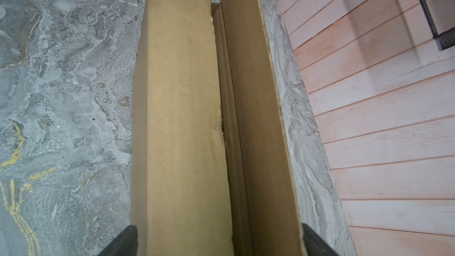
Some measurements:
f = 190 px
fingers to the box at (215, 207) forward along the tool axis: 15 mm
